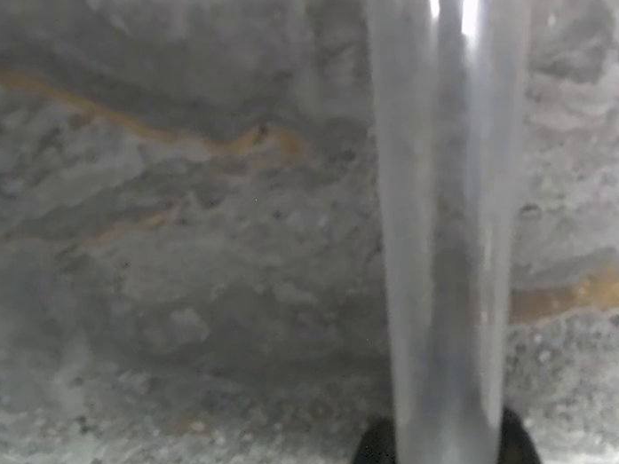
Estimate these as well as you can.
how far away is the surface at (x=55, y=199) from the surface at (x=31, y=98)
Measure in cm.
1.3 cm
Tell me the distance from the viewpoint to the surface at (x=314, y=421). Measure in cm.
10.3 cm
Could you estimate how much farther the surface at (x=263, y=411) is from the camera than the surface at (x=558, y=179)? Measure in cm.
3.6 cm
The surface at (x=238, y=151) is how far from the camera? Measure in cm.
7.6 cm
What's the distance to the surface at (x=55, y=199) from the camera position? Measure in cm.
8.7 cm
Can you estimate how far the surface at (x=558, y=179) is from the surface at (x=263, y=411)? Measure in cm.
6.0 cm
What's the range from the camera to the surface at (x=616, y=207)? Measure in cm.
6.8 cm
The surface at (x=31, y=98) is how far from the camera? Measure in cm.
7.9 cm
